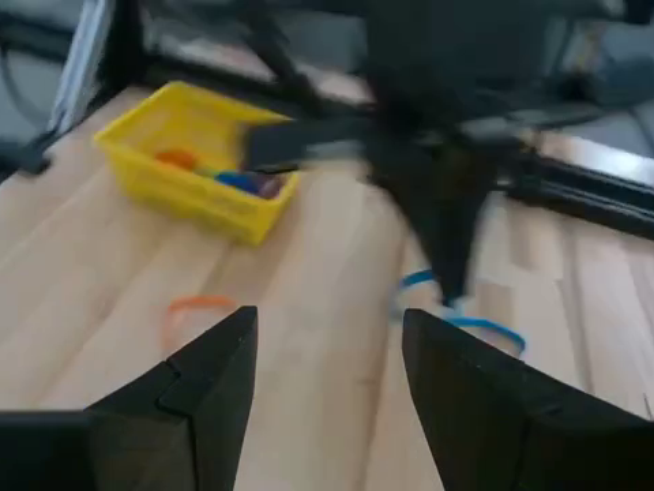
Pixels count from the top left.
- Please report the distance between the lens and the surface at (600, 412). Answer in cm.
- The camera is 6.1 centimetres from the surface at (600, 412).
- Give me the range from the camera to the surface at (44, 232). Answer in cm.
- 31.8 centimetres, roughly.
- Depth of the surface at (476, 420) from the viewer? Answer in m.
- The surface at (476, 420) sits about 0.073 metres away.
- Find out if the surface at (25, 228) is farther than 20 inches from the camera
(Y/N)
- N
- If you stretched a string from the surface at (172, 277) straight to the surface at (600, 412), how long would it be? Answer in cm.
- I get 29.4 centimetres.
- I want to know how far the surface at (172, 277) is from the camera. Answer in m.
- Its depth is about 0.314 metres.
